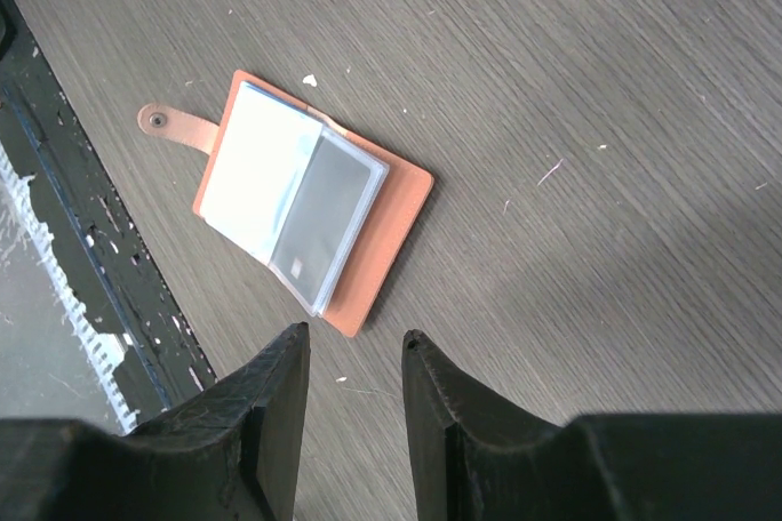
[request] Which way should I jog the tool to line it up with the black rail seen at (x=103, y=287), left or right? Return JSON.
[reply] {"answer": "left"}
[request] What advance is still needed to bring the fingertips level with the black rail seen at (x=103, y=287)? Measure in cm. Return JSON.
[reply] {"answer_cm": 18.3}
